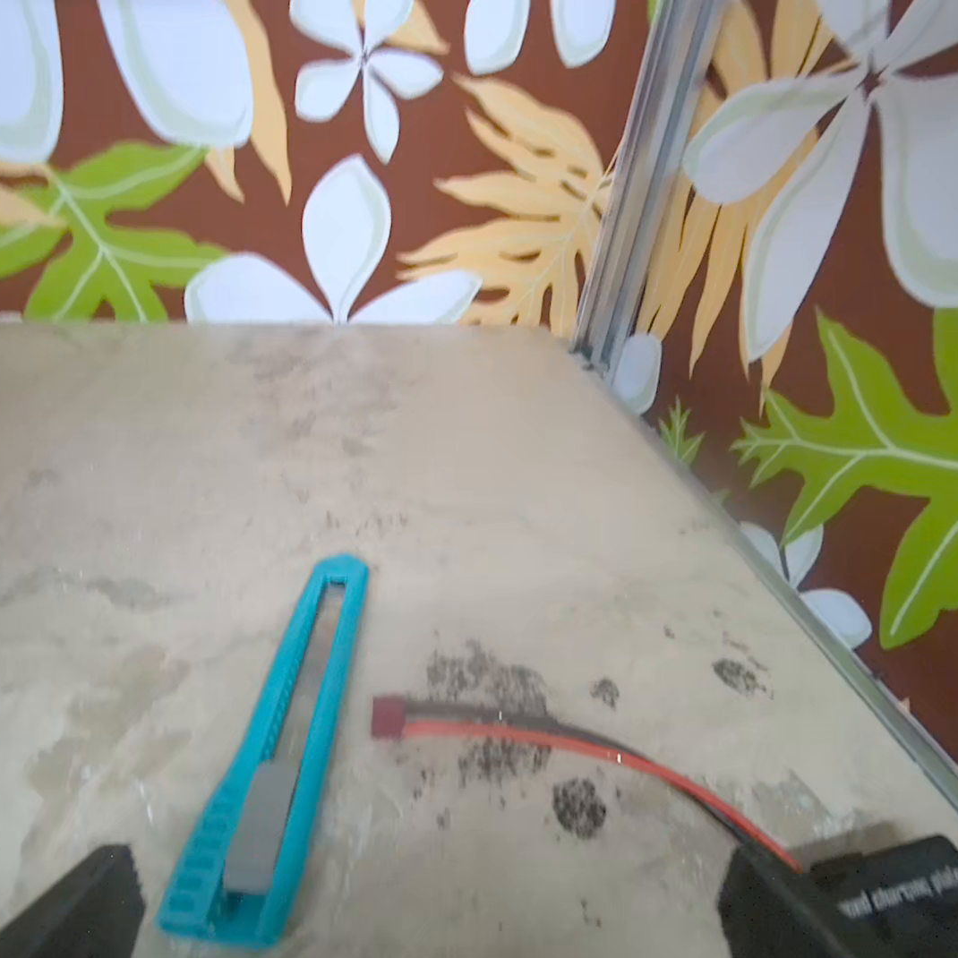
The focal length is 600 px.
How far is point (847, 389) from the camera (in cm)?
32.9
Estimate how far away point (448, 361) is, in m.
0.436
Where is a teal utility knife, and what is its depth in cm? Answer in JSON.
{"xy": [230, 893], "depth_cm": 16.3}
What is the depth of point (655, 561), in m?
0.299
